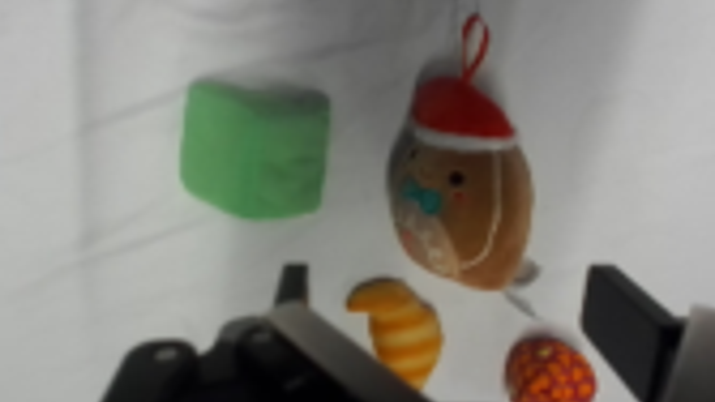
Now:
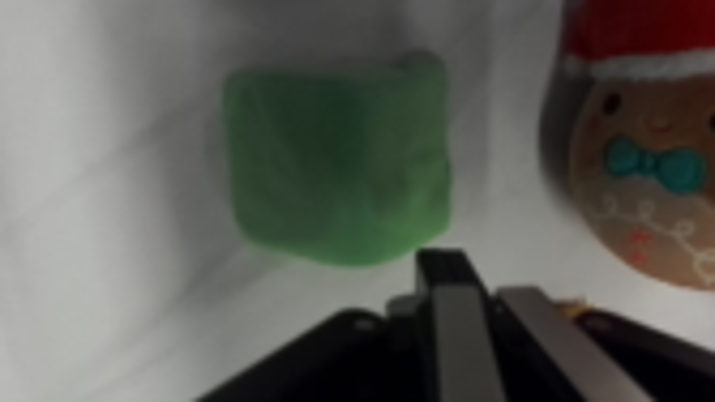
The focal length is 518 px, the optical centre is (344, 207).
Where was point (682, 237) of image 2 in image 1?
[425, 239]
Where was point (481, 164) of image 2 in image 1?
[347, 173]
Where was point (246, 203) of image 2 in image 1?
[187, 163]
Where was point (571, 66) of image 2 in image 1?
[411, 125]
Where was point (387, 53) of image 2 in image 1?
[296, 90]
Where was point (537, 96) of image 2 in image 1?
[390, 138]
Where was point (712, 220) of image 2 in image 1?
[438, 232]
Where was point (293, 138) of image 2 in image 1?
[220, 131]
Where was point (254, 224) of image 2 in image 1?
[189, 177]
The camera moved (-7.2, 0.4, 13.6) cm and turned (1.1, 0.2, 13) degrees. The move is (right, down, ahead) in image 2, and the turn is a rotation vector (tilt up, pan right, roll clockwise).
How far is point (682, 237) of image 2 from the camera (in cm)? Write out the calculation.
Same point in image 1: (425, 239)
Lens distortion: small
Without the rotation = (425, 239) rotated by (-1.1, -0.2, -13) degrees = (429, 230)
Disparity in x = 429 − 682 = -253 px
Pixels from centre = 429 − 344 = 85 px
Depth = (focal length × move right − pixels from centre × move ahead) ÷ disparity = (518 × (-7.2) − 85 × 13.6) ÷ (-253) = (-3729.6 − 1156) ÷ (-253) = -4885.6 ÷ (-253) = 19.3 cm
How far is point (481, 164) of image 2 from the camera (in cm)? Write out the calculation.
Same point in image 1: (347, 173)
Lens distortion: small
Without the rotation = (347, 173) rotated by (-1.1, -0.2, -13) degrees = (339, 183)
Disparity in x = 339 − 481 = -142 px
Pixels from centre = 339 − 344 = -5 px
Depth = (focal length × move right − pixels from centre × move ahead) ÷ disparity = (518 × (-7.2) − (-5) × 13.6) ÷ (-142) = (-3729.6 − (-68)) ÷ (-142) = -3661.6 ÷ (-142) = 25.8 cm
